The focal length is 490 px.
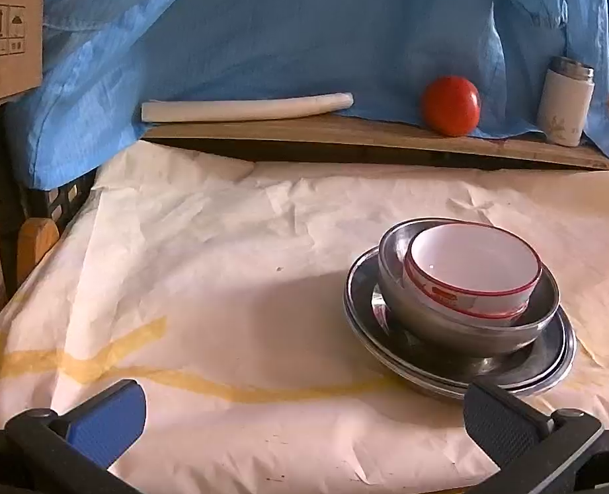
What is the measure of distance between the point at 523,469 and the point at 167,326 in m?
0.271

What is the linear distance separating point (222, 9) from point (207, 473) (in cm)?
43.6

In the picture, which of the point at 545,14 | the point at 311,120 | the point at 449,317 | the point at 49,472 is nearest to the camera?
the point at 49,472

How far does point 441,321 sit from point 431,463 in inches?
3.32

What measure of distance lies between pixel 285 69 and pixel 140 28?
0.689ft

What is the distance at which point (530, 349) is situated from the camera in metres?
0.297

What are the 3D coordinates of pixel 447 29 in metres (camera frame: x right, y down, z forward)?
(0.161, -0.247, 0.508)

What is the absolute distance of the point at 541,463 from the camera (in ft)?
0.241

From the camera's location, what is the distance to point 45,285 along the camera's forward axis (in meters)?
0.290

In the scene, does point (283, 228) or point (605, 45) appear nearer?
point (283, 228)

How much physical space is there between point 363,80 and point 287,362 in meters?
0.377

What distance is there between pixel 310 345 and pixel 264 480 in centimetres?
11.3

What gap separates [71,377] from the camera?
243mm

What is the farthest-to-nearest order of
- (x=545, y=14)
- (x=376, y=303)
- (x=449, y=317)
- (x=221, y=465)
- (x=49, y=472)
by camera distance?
(x=545, y=14), (x=376, y=303), (x=449, y=317), (x=221, y=465), (x=49, y=472)

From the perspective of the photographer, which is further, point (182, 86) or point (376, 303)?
point (182, 86)

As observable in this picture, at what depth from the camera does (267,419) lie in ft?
0.826

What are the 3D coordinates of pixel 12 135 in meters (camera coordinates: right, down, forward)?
(-0.212, -0.083, 0.311)

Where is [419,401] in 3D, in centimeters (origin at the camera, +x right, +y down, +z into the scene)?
(6.8, 9.1, 27.9)

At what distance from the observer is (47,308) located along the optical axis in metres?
0.275

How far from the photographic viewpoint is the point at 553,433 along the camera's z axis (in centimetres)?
8.5

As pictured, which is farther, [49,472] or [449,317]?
[449,317]

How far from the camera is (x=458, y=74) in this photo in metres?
0.548

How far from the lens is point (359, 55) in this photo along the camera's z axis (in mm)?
541
